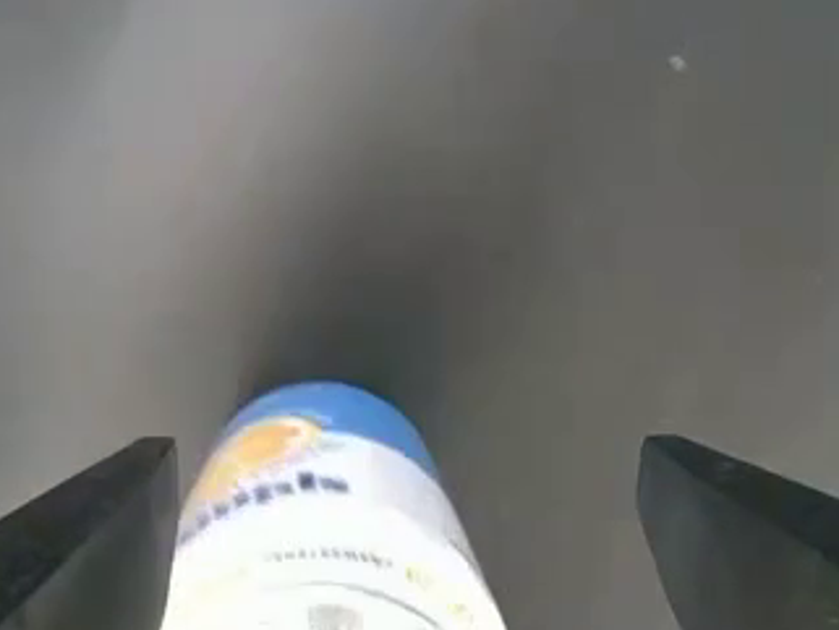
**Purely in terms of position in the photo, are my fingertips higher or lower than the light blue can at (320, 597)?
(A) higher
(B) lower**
A

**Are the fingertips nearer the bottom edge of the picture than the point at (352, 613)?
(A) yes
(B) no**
B

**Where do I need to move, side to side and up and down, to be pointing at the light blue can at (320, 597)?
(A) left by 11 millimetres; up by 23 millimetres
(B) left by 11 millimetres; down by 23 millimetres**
B

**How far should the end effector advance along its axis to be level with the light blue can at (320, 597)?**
6 millimetres

